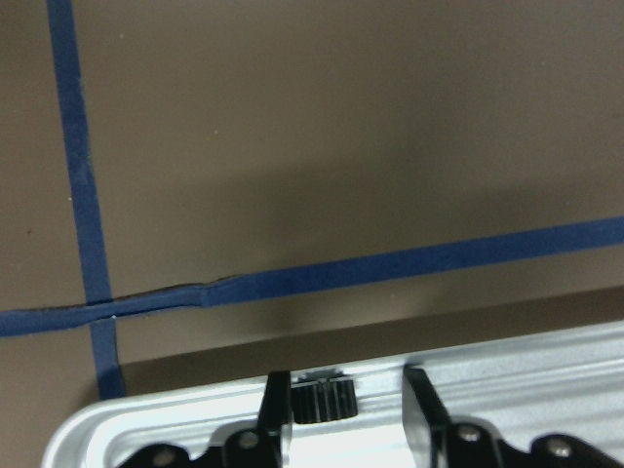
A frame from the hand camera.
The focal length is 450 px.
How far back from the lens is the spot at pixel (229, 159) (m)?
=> 0.173 m
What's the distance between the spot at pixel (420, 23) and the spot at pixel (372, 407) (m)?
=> 0.144 m
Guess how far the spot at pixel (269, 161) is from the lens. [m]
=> 0.172 m
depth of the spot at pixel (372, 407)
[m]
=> 0.164 m
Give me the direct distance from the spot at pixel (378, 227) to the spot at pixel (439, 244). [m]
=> 0.023 m
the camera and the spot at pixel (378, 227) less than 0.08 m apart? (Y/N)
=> N
